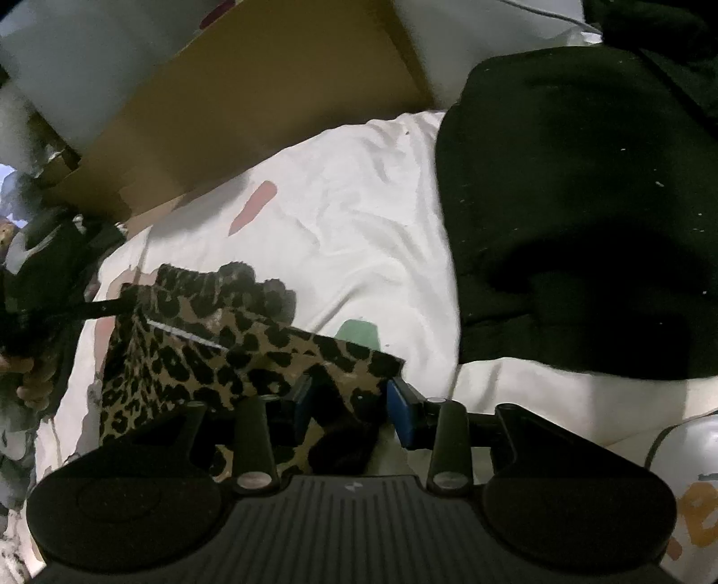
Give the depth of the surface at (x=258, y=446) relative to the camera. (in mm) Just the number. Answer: 70
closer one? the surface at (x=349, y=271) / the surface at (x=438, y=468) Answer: surface at (x=438, y=468)
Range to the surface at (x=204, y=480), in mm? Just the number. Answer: 53
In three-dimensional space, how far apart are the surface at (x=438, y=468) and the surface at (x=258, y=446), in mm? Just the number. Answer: 40
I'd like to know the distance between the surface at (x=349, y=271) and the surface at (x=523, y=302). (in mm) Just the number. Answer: 112
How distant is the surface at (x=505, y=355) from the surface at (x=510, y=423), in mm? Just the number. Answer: 77
